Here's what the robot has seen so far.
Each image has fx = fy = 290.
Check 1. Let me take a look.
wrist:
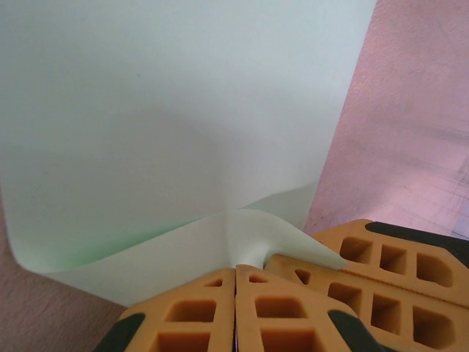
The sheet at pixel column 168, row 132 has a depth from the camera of 6.4 cm.
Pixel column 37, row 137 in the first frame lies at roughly 4.8 cm from the camera.
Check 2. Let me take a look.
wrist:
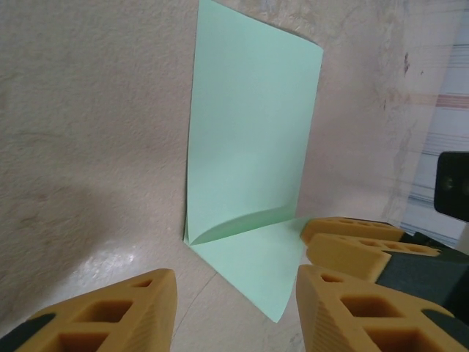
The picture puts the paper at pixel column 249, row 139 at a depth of 14.5 cm.
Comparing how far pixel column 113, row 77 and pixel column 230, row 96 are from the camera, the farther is pixel column 230, row 96.
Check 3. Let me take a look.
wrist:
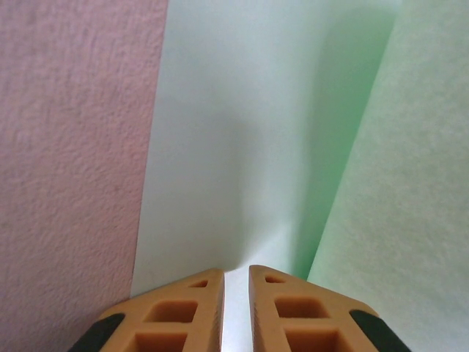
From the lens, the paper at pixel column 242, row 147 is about 7.4 cm away.
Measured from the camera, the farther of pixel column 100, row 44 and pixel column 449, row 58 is pixel column 449, row 58.
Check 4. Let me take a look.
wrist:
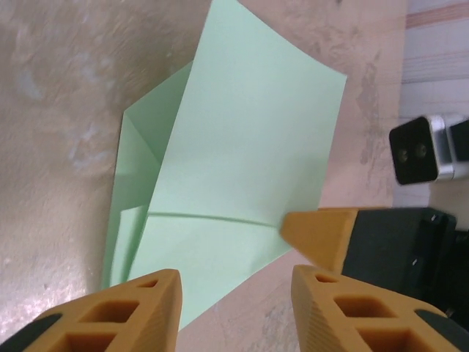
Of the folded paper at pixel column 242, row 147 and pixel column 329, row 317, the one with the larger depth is the folded paper at pixel column 242, row 147.
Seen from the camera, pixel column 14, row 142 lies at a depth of 10.8 cm.
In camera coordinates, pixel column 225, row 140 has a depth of 13.7 cm.
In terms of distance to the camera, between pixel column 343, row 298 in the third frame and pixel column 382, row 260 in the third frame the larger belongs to pixel column 382, row 260 in the third frame.
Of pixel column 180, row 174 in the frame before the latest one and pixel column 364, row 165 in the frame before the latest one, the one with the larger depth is pixel column 364, row 165 in the frame before the latest one.
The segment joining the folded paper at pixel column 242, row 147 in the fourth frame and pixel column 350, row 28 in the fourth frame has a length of 28.5 cm.
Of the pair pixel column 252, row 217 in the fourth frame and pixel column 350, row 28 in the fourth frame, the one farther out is pixel column 350, row 28 in the fourth frame.
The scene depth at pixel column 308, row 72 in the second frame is 17.3 cm.
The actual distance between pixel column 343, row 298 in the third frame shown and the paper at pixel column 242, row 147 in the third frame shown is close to 4.4 cm.
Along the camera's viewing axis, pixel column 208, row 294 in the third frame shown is 7.2 cm out.
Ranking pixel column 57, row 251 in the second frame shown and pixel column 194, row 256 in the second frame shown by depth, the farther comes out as pixel column 194, row 256 in the second frame shown.
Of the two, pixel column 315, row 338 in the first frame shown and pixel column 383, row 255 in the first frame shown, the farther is pixel column 383, row 255 in the first frame shown.
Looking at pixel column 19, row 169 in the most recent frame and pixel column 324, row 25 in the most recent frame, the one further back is pixel column 324, row 25 in the most recent frame.
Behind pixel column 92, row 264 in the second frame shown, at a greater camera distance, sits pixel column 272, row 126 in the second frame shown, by 6.2 cm.
